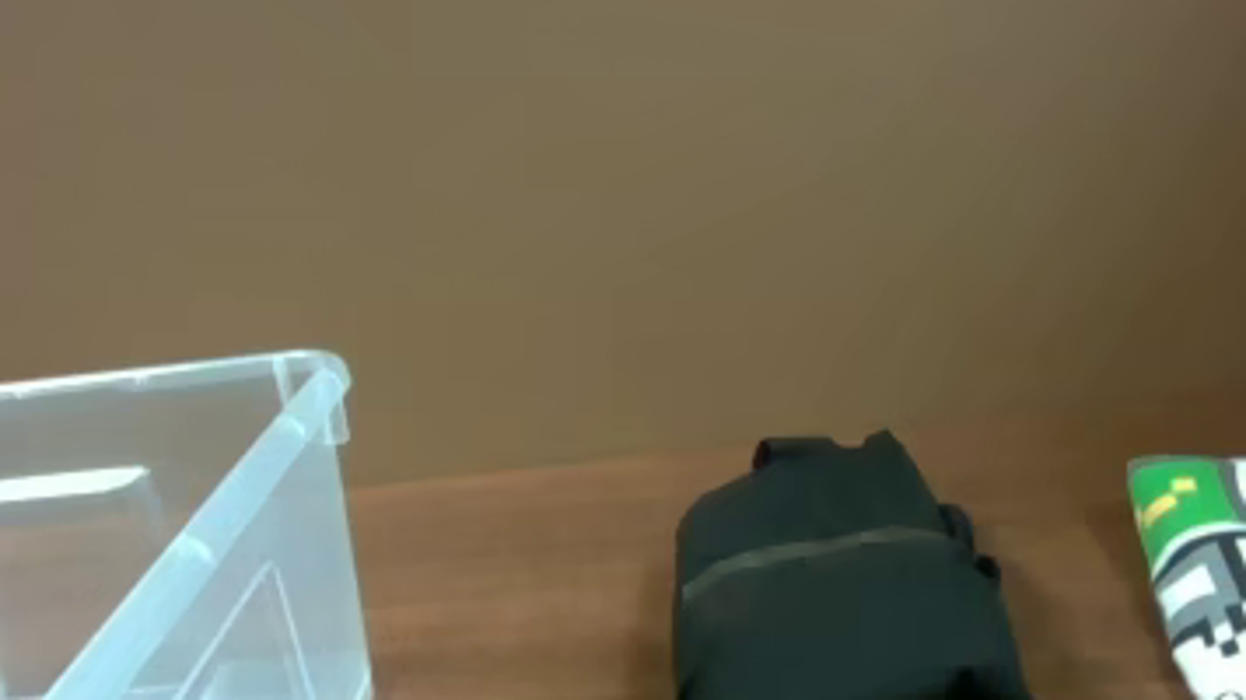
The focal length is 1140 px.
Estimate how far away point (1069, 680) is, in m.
0.408
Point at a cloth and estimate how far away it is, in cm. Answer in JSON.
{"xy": [852, 687], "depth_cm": 32.1}
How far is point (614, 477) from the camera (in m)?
0.615
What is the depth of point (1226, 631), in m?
0.389
